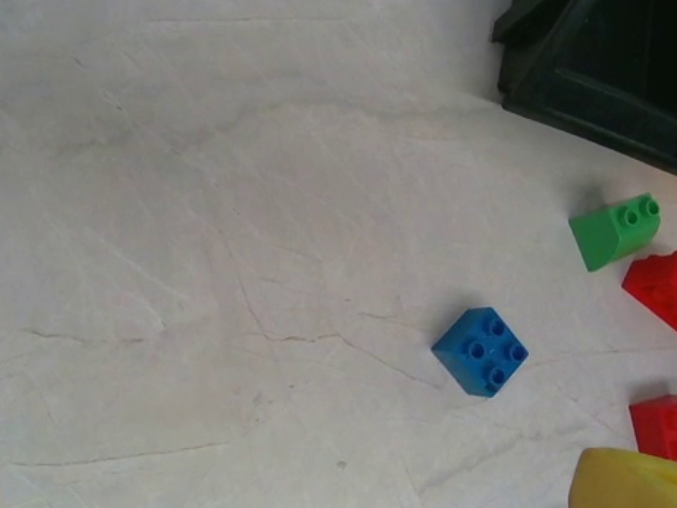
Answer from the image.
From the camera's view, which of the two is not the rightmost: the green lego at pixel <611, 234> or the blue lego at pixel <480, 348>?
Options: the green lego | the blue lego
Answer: the blue lego
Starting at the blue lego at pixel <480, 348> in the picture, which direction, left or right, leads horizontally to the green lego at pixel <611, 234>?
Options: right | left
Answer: right
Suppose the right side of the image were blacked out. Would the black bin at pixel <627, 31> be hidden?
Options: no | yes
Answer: yes
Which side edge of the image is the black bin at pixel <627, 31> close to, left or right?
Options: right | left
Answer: right
